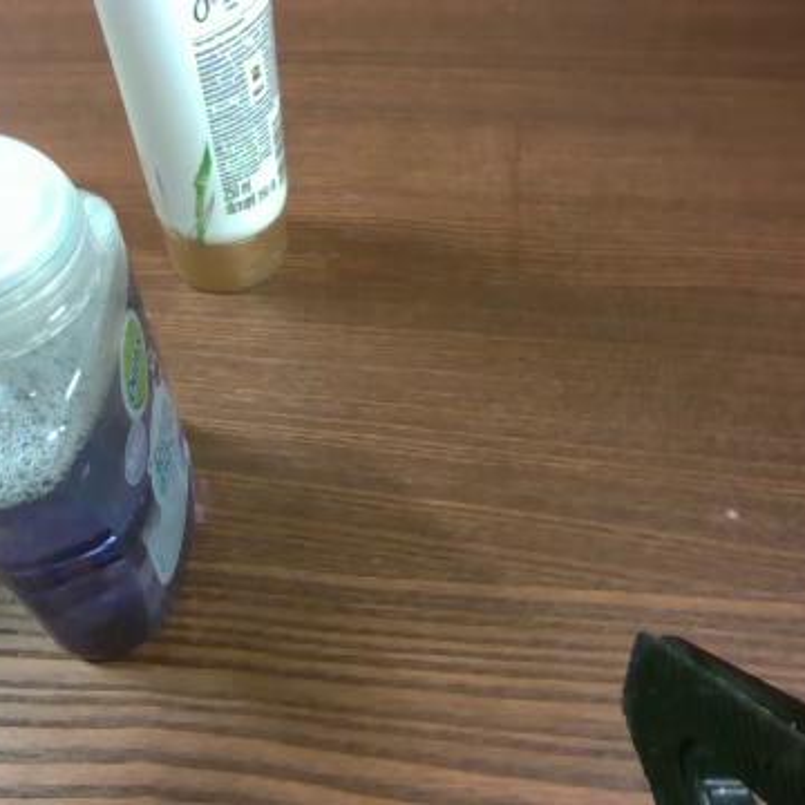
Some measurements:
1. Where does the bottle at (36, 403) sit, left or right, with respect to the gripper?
left
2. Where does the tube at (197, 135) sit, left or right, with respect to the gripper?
left
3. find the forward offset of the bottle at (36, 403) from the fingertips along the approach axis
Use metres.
0.044 m
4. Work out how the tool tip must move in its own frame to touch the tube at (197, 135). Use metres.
left 0.032 m; up 0.053 m; forward 0.166 m
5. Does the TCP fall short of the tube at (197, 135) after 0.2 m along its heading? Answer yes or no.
no
